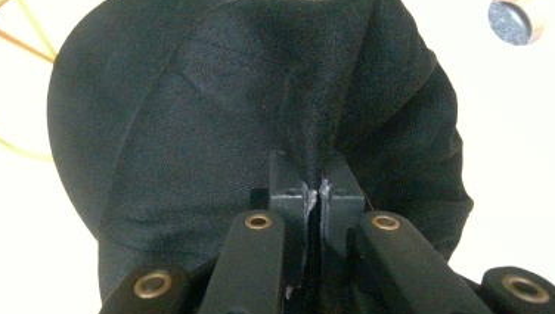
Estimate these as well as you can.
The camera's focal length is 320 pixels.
Question: How far does the surface at column 36, row 230 lie from the point of view of this shot? In centimetres, please.
Answer: 26 cm

Question: Depth reading at the grommet near column 515, row 18? In centimetres, please.
Answer: 28 cm

Question: If you measured straight from the grommet near column 515, row 18 to the surface at column 36, row 230 with a ruler, what would you get? In centimetres, please.
Answer: 45 cm

Question: Need depth of the surface at column 474, row 105 from the camera. In centimetres, please.
Answer: 27 cm

Question: Can you tell how far the surface at column 25, row 47 is from the camera? In centimetres, please.
Answer: 27 cm

Question: Estimate depth: the surface at column 535, row 139. In centimetres, please.
Answer: 27 cm

